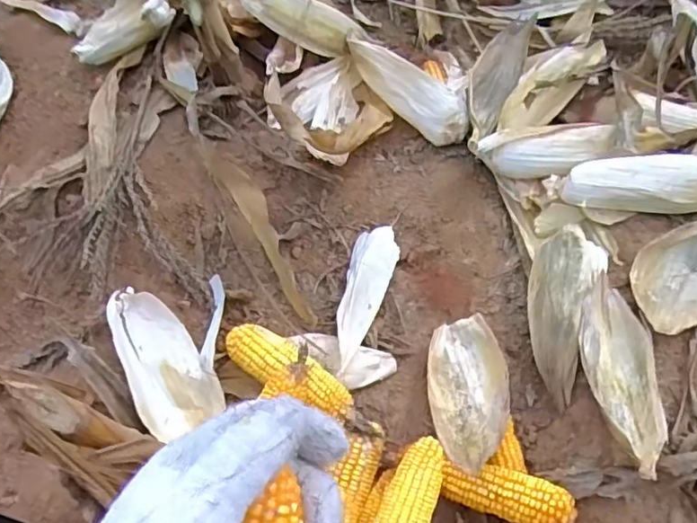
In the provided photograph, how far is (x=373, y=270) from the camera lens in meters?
0.726

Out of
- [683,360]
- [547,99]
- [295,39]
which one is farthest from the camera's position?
[295,39]

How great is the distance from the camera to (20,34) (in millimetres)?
998

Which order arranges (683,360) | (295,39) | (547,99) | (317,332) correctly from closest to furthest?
1. (683,360)
2. (317,332)
3. (547,99)
4. (295,39)

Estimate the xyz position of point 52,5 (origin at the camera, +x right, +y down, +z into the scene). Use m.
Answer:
(-0.515, -0.446, 1.064)

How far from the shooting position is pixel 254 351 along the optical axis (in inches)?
25.60

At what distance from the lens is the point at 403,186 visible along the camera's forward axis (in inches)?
32.10

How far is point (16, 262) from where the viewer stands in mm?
735

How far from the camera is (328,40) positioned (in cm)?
88.8

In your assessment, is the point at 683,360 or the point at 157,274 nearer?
the point at 683,360

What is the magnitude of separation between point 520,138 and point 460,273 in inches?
7.57

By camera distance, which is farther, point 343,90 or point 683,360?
point 343,90

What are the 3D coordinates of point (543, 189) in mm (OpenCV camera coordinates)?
(256, -95, 763)

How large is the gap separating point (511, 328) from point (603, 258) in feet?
0.441

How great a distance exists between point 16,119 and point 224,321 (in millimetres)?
494

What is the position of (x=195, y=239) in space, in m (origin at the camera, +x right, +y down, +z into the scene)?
(-0.188, -0.027, 0.742)

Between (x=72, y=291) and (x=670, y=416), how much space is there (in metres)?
0.668

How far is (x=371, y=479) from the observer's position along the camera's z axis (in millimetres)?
619

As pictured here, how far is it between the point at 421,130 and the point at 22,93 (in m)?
0.612

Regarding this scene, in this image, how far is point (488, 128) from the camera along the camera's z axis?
0.831 m

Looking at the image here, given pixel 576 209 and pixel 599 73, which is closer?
pixel 576 209

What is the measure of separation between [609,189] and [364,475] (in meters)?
0.441

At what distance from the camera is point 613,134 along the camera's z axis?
2.405ft
